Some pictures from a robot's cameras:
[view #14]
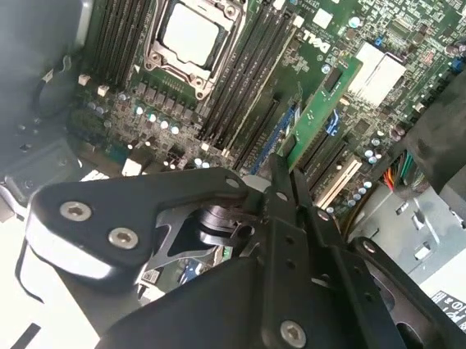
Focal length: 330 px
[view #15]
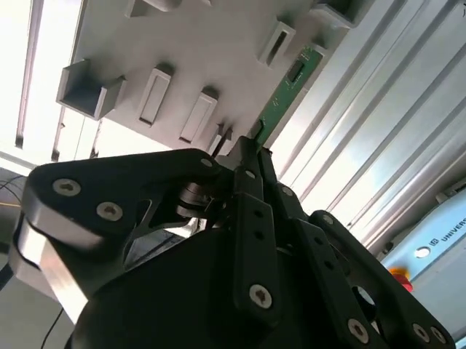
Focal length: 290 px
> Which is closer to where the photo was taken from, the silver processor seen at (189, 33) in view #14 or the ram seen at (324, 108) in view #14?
The ram
